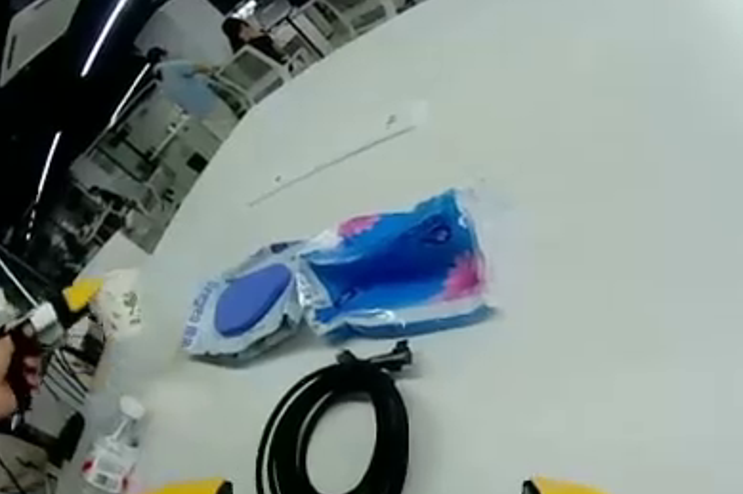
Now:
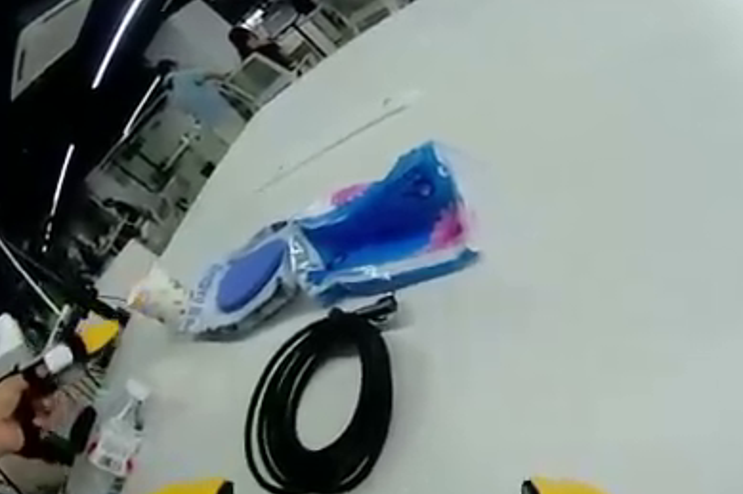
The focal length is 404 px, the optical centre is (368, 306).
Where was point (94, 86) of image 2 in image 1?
[83, 74]
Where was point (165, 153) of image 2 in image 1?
[151, 142]
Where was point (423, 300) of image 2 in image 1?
[438, 350]
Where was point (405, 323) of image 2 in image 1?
[420, 373]
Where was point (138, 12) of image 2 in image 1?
[130, 0]
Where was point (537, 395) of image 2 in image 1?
[551, 461]
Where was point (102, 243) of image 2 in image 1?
[86, 231]
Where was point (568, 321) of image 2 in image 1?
[583, 390]
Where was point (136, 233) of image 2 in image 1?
[121, 223]
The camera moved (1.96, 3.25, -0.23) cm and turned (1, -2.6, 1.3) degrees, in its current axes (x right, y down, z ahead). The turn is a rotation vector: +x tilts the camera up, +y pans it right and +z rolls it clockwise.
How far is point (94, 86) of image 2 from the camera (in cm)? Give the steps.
Same point in image 1: (83, 74)
Lens distortion: too large to triangulate
Depth by eye ≈ 379.8 cm
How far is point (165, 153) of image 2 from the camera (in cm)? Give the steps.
Same point in image 1: (151, 142)
Lens distortion: too large to triangulate
Depth by eye ≈ 452.2 cm
